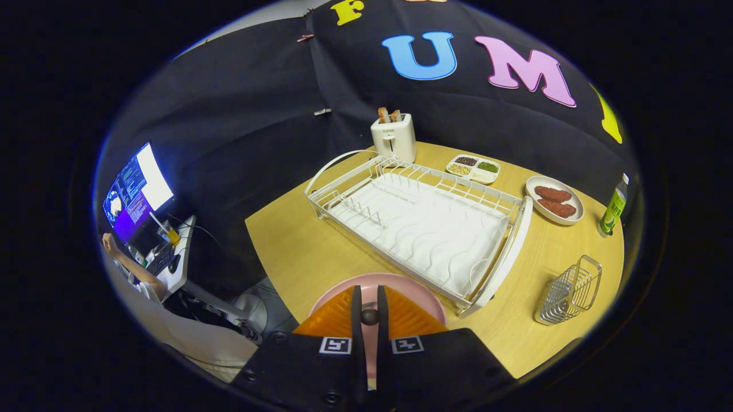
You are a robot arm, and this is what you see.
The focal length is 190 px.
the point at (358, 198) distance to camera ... 48 cm
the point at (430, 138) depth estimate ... 75 cm
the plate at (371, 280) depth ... 26 cm
